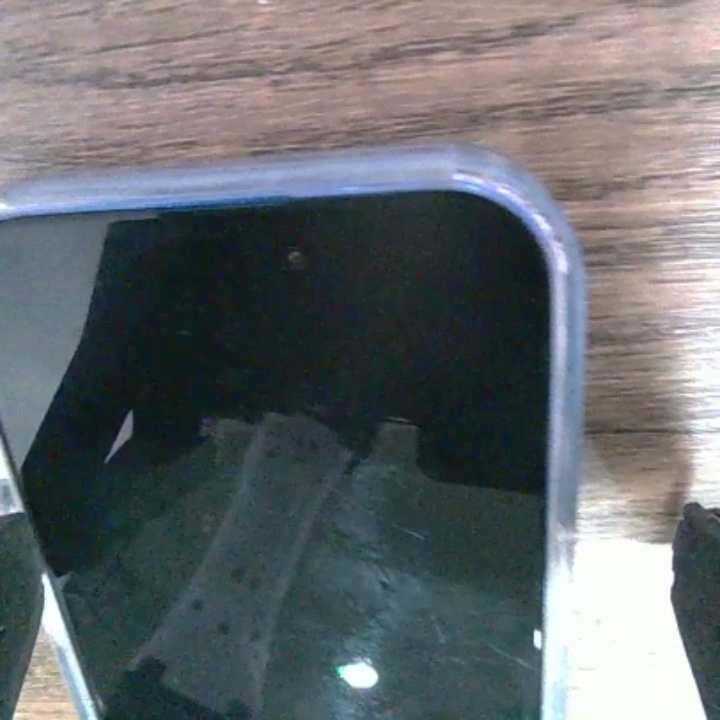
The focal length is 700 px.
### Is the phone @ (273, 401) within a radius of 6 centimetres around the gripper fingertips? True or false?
True

